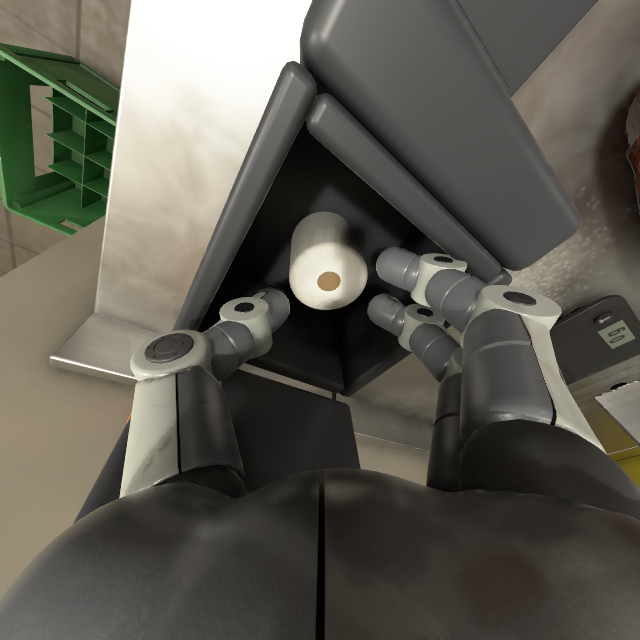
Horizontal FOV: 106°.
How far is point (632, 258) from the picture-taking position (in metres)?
0.241

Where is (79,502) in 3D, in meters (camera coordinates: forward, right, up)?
(0.173, -0.174, -0.132)

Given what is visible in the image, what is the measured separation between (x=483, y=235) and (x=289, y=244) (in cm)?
13.5

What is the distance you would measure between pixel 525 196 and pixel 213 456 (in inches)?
5.74

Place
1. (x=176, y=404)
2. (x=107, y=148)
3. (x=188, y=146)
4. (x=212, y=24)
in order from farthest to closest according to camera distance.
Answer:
(x=107, y=148) > (x=188, y=146) > (x=212, y=24) > (x=176, y=404)

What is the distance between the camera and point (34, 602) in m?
0.028

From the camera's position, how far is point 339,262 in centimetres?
14.7

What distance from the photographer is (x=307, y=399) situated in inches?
6.61

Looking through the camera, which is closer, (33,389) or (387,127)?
(387,127)

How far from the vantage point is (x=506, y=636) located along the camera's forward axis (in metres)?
0.020

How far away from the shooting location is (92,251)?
0.305 meters

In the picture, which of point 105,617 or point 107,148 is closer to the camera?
point 105,617

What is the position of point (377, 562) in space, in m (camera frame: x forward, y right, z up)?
(0.023, 0.006, -0.023)

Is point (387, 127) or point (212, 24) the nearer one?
point (387, 127)

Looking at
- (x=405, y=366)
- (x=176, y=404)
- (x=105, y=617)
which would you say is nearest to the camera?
(x=105, y=617)

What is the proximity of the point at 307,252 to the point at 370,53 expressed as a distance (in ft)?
0.279

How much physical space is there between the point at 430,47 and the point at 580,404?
664mm

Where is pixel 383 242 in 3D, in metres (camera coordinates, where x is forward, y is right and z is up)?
(0.201, 0.053, 0.065)

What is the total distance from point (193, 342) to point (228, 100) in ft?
0.491

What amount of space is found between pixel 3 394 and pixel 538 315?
1.102 feet

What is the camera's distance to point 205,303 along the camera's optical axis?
4.91 inches

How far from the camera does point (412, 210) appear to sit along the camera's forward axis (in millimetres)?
98

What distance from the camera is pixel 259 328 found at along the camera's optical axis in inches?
4.97
